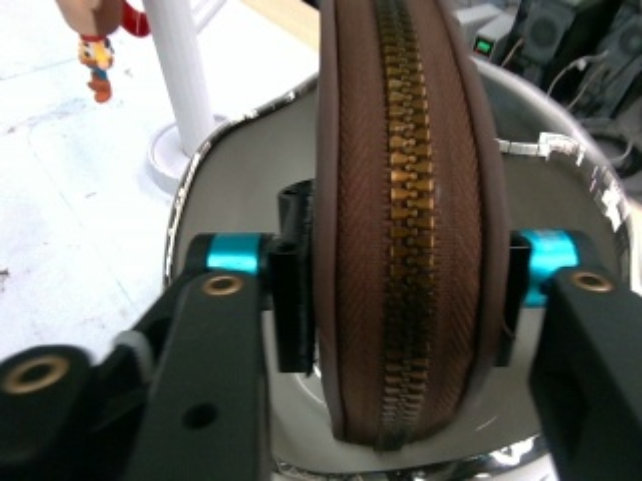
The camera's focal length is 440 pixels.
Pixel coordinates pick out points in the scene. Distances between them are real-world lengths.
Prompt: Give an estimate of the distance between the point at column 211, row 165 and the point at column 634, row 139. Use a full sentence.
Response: The real-world distance between the point at column 211, row 165 and the point at column 634, row 139 is approximately 63.8 inches.

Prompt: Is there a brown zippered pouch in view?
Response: Yes

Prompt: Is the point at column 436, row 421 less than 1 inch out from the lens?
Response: No

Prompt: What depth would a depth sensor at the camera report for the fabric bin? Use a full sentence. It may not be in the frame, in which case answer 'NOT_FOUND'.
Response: NOT_FOUND

